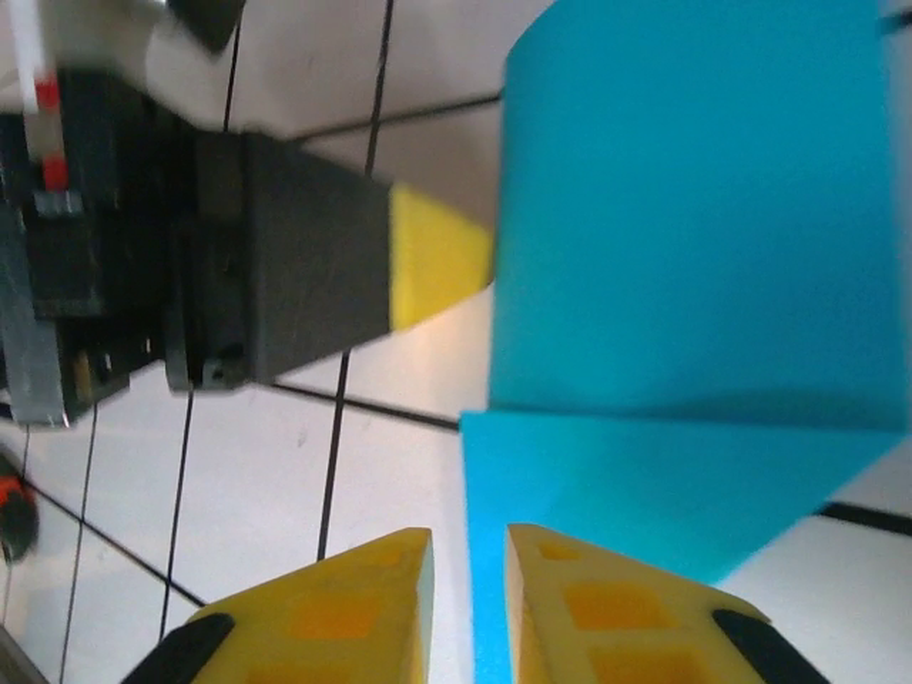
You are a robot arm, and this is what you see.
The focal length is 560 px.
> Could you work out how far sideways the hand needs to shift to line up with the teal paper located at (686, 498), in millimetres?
49 millimetres right
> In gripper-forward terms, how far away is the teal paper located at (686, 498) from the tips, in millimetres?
Around 29 millimetres
